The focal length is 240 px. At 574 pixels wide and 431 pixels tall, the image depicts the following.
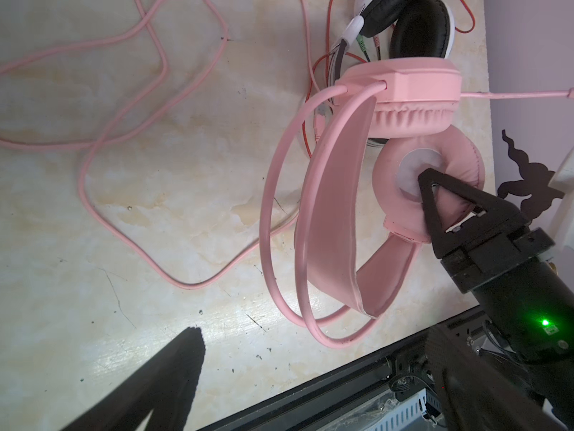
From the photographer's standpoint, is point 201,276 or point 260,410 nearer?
point 201,276

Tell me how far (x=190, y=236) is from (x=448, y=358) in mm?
258

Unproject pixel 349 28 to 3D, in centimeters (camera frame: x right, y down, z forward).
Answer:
(7.9, -21.8, 28.4)

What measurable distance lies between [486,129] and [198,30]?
22.73 inches

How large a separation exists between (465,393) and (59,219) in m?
0.313

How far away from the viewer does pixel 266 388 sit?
1.021 ft

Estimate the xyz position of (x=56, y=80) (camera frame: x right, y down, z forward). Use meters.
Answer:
(-0.206, -0.114, 0.238)

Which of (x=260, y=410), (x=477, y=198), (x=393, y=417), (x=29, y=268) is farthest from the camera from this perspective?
(x=393, y=417)

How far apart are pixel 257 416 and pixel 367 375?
0.167 metres

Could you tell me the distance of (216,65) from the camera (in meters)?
0.284

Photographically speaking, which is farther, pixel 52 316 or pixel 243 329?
pixel 243 329

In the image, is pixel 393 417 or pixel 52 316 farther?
pixel 393 417

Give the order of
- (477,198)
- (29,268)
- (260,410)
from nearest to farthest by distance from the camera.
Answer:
(477,198), (29,268), (260,410)

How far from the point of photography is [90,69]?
24.6 cm

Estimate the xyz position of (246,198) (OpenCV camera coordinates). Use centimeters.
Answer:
(-4.7, -2.0, 29.9)

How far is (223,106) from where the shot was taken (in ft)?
0.946

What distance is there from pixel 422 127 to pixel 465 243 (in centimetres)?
9.3

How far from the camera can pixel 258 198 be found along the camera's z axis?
0.999ft

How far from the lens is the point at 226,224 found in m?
0.291

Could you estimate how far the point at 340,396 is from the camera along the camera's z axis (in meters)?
0.347

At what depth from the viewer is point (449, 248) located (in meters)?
0.184

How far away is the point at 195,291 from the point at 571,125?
28.76 inches

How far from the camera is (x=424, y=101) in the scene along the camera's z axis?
0.150m
